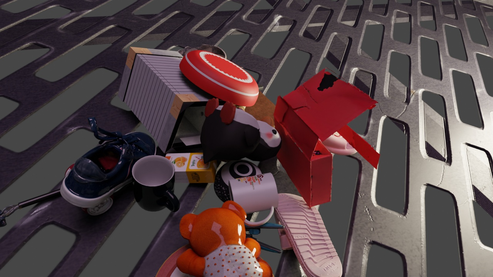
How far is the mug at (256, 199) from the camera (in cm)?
72.4
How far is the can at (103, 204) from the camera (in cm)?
73.3
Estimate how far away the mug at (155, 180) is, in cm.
73.6
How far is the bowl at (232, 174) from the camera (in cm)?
81.2
